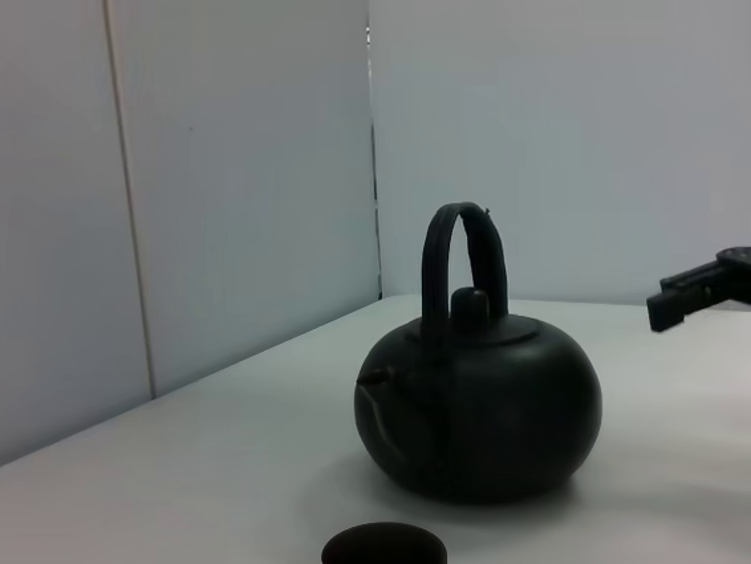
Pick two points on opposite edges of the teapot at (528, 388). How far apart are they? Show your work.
Actual size ≈ 11.7 cm
Endpoints: (399, 326), (600, 422)
Size in the image = √((600 - 399)² + (422 - 326)²) = 223 px
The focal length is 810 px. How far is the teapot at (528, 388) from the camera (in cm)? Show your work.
Depth = focal length · actual size / size in the image = 810 · 11.7 / 223 = 42.5 cm
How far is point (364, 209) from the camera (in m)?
0.929
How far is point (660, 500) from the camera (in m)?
0.419
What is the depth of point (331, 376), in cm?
68.0
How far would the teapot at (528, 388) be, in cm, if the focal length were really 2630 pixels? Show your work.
Depth = focal length · actual size / size in the image = 2630 · 11.7 / 223 = 138.0 cm
